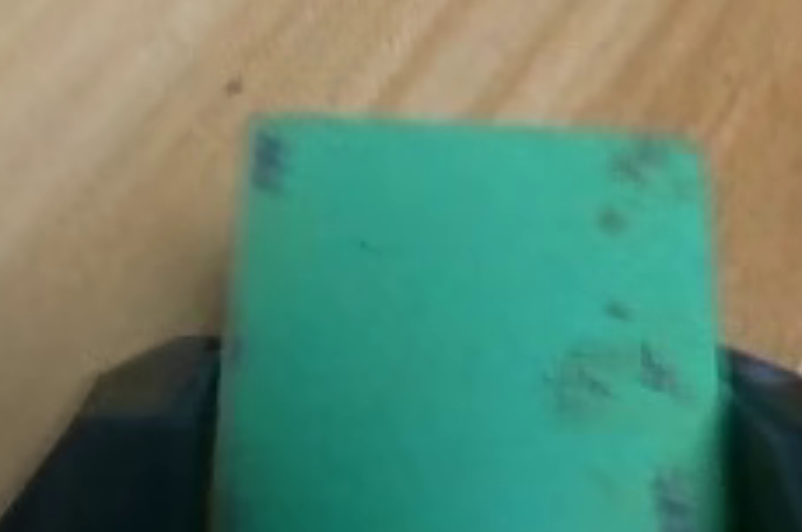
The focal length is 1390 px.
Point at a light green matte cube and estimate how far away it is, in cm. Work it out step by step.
Position in the image: (474, 442)
Endpoints: (223, 385), (720, 406)
Span in pixels = sqrt((720 - 223)^2 + (406 - 385)^2) = 497 px
Actual span ≈ 3.7 cm
Depth = focal length * actual span / span in pixels = 1390 * 3.7 / 497 = 10.3 cm
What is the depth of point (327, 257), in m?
0.106
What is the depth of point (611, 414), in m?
0.102
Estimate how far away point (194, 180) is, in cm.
15.4
